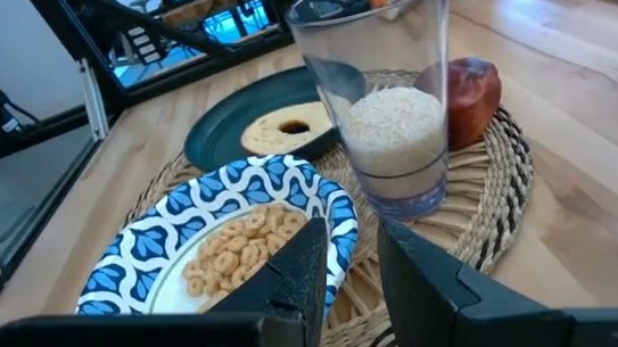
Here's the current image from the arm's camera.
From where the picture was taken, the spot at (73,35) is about 62.1 centimetres away.
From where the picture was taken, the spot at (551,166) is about 24.9 centimetres away.
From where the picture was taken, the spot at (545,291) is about 18.8 centimetres away.
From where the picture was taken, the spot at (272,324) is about 3.6 centimetres away.
